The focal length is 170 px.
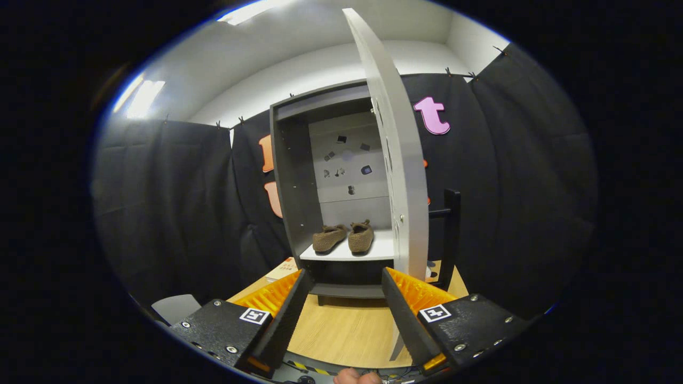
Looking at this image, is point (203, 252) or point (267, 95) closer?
point (203, 252)

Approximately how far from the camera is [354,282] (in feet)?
1.972

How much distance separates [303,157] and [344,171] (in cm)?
19.6

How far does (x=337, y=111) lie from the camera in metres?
0.640

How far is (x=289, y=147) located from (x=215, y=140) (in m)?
0.955

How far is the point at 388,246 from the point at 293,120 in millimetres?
663

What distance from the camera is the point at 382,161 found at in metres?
0.729

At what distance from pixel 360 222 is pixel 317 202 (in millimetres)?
222

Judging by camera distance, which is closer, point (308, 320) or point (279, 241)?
point (308, 320)

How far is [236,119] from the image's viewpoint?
119.6 cm

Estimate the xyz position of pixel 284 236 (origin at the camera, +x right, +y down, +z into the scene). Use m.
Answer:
(-0.392, 0.274, 1.045)

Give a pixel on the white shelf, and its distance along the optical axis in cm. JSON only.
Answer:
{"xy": [373, 251], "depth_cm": 53.7}

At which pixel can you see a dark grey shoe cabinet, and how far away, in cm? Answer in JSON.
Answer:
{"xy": [291, 176], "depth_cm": 59.2}

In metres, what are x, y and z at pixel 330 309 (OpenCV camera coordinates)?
(-0.063, 0.492, 0.548)

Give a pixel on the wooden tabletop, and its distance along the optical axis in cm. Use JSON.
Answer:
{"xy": [341, 325], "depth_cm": 45.1}

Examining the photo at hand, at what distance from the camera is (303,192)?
2.212 feet

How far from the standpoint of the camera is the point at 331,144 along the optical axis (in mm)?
768

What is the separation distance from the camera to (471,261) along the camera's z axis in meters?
0.781

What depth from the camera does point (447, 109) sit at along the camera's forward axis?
2.367ft

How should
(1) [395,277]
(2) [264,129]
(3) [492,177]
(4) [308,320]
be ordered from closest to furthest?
1. (1) [395,277]
2. (4) [308,320]
3. (3) [492,177]
4. (2) [264,129]

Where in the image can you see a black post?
[452, 234]
